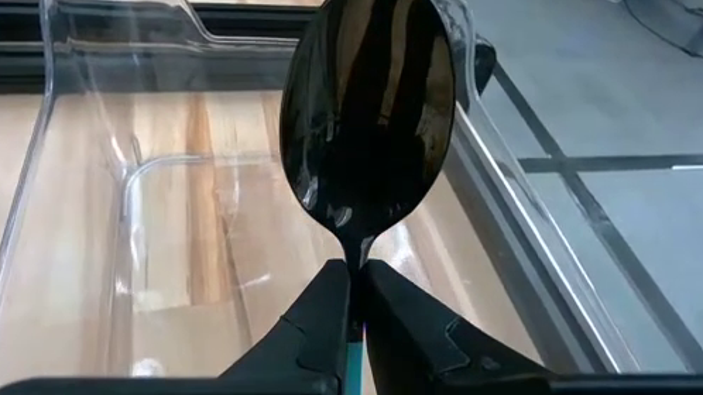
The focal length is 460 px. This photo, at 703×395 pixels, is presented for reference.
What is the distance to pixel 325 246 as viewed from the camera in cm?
23.5

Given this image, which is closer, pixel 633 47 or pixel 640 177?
pixel 640 177

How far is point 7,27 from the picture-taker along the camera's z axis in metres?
0.26

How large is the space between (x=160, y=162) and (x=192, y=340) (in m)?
0.10

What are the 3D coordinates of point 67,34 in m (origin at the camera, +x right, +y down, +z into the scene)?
(-0.172, -0.098, 0.265)

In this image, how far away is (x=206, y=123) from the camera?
27.2 cm

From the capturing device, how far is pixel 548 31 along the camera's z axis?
7.748 ft

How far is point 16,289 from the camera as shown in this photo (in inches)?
7.26

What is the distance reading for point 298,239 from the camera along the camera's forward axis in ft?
0.77

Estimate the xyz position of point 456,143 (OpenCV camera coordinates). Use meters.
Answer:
(0.065, -0.034, 0.292)

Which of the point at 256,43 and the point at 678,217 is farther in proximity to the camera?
the point at 678,217

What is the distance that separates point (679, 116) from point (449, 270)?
235.4cm

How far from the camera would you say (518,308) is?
0.775 ft

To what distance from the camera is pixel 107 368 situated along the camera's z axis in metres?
0.17

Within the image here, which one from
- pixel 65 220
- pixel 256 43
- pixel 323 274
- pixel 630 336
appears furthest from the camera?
pixel 630 336

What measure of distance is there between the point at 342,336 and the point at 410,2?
0.07 m

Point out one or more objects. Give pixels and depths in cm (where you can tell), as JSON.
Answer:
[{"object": "clear plastic container", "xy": [83, 209]}, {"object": "dark-bowled spoon", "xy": [369, 96], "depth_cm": 9.9}]

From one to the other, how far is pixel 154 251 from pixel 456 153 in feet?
0.60
